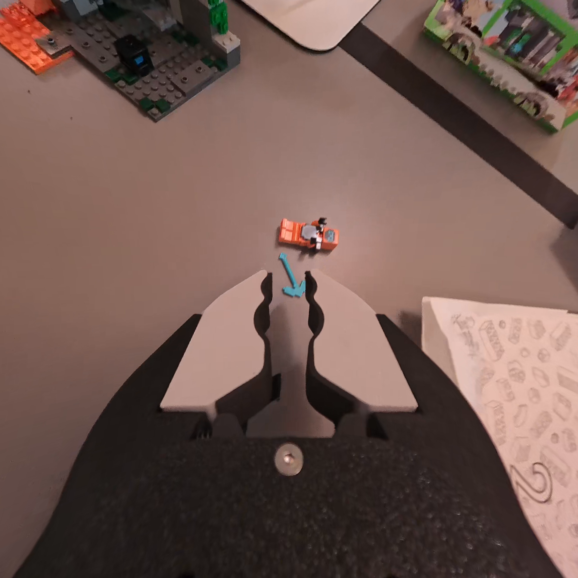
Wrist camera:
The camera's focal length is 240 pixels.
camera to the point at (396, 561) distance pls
Estimated at 3.8 centimetres.
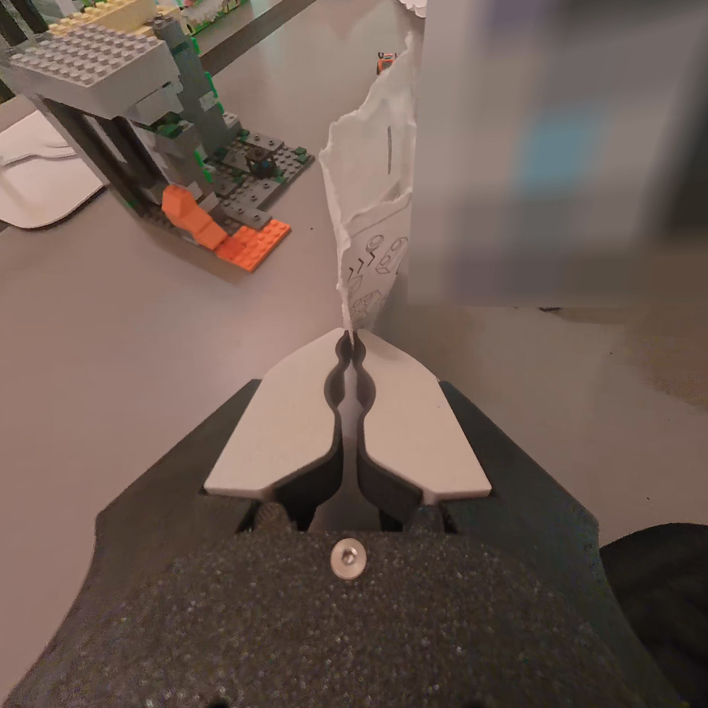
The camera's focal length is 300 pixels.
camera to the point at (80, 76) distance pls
Estimated at 13.7 centimetres.
